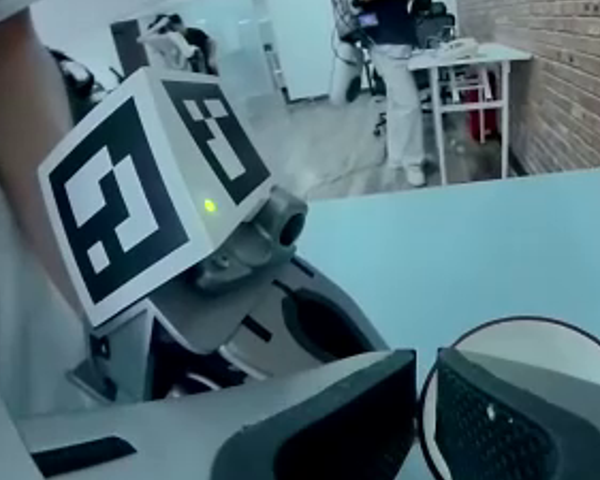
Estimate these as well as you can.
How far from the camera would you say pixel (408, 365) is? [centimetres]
9.7 centimetres, roughly.
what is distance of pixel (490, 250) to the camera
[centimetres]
It's about 26.2 centimetres away.
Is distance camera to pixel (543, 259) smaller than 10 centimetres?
No.
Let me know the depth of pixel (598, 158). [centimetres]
About 64.7 centimetres from the camera.
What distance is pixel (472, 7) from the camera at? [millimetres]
The depth is 1997 millimetres.
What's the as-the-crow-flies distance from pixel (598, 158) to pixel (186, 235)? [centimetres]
Just about 106.8 centimetres.
